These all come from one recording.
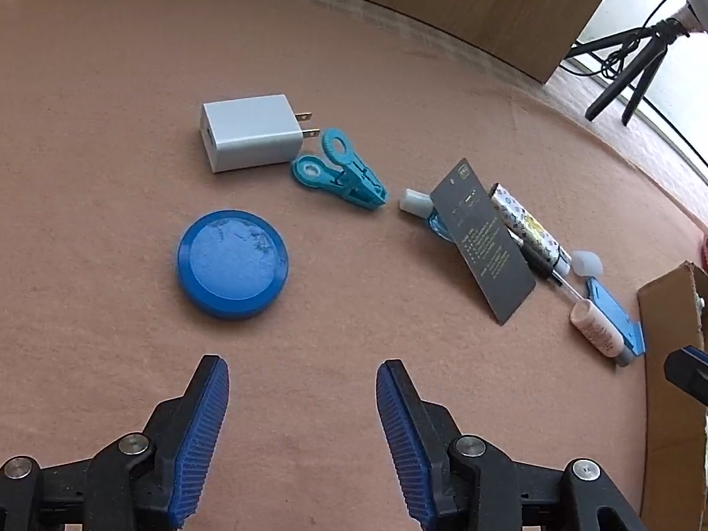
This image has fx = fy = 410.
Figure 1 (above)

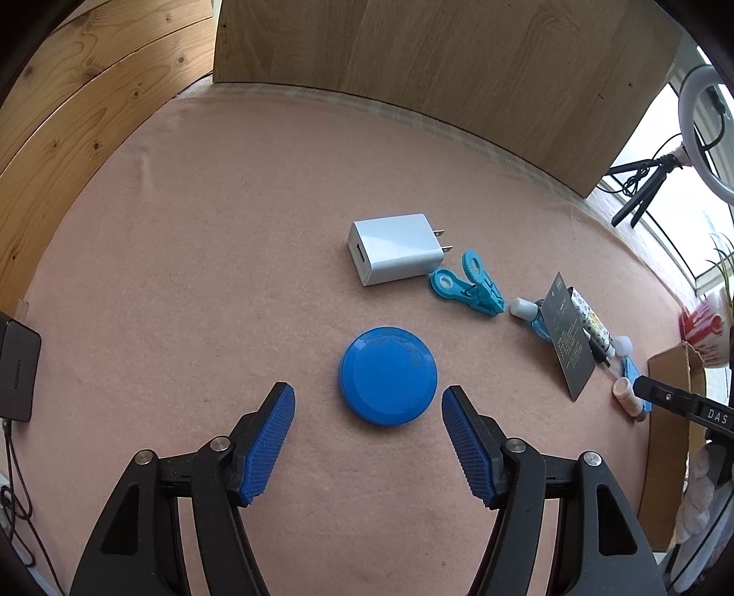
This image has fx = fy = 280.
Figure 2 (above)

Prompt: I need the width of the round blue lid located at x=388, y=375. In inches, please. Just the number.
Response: 1.9

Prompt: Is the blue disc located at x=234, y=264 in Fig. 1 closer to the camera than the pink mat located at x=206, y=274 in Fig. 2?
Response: No

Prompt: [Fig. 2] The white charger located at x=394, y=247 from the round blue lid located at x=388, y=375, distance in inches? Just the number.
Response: 2.7

